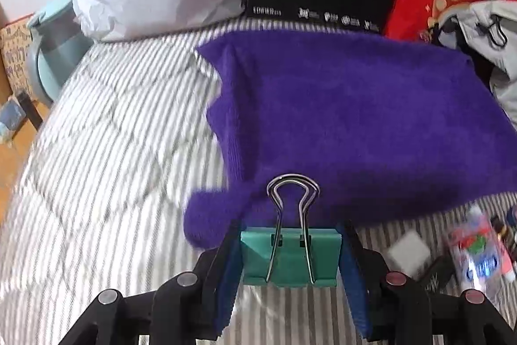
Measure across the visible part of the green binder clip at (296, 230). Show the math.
True size: about 3.9 cm
Edges: (242, 230), (336, 230)
Size in the image = 336 - 242 = 94 px
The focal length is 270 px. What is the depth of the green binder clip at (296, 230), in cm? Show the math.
Distance from the camera = focal length * true size / size in the image = 270 * 3.9 / 94 = 11.2 cm
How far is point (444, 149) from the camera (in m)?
0.26
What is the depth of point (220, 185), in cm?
20.5
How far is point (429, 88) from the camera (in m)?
0.31
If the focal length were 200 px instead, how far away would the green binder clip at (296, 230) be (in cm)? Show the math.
Distance from the camera = focal length * true size / size in the image = 200 * 3.9 / 94 = 8.3 cm
